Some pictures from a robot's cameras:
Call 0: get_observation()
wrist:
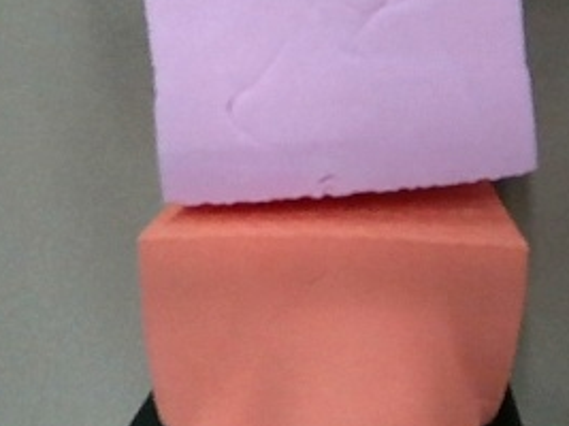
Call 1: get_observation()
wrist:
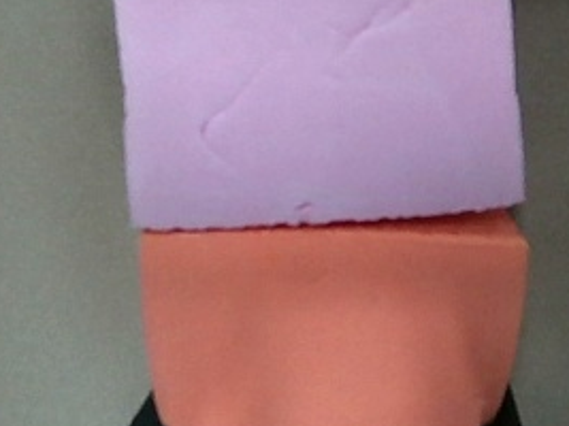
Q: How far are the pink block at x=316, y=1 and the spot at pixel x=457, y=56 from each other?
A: 22 mm
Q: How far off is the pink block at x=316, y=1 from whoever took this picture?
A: 117 mm
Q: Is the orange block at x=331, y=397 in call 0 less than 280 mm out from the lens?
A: Yes
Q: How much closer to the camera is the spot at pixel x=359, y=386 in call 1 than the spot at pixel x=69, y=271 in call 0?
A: 67 mm
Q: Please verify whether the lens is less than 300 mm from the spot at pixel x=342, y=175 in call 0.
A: Yes
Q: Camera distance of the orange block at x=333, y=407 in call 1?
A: 136 mm
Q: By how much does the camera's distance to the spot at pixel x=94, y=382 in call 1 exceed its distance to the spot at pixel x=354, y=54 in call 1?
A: 82 mm
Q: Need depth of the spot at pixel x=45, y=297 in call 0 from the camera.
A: 203 mm
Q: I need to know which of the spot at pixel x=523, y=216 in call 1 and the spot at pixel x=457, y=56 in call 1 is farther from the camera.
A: The spot at pixel x=523, y=216 in call 1
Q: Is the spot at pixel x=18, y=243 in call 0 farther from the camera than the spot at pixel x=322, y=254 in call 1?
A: Yes
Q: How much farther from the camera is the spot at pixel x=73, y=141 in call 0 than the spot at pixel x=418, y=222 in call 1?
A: 65 mm
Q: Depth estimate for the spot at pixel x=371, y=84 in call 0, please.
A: 126 mm
